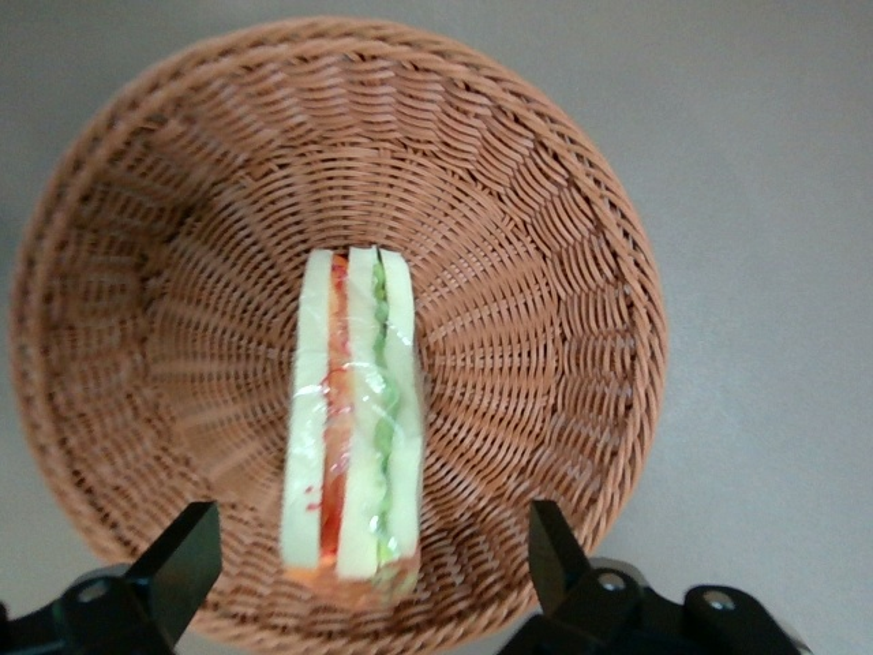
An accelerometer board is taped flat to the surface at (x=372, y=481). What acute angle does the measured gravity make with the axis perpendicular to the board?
43°
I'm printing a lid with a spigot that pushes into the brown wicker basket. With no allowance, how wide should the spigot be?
27.2 cm
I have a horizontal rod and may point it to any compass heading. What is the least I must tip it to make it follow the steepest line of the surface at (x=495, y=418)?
1°
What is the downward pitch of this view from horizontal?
82°
